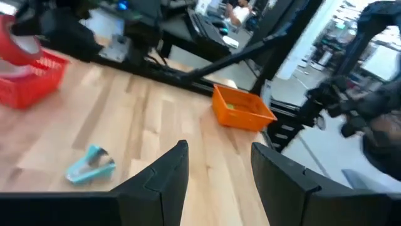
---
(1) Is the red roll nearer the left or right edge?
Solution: left
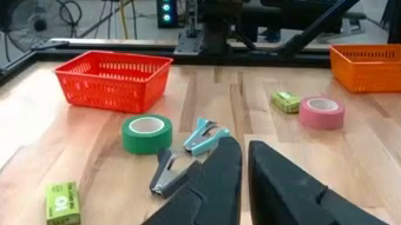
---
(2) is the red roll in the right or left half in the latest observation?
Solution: right
